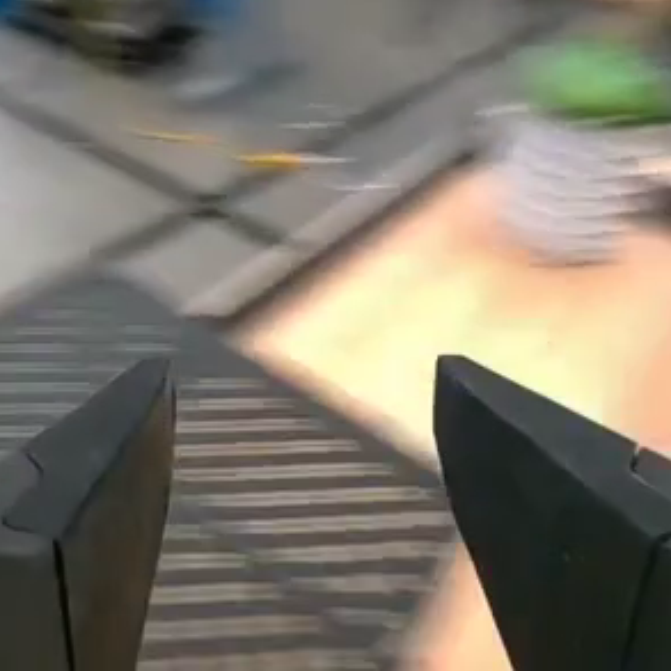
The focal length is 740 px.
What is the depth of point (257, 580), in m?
0.232
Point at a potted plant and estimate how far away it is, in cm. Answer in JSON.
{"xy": [598, 95], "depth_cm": 55.8}
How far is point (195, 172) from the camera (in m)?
2.478
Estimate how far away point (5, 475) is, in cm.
7.1
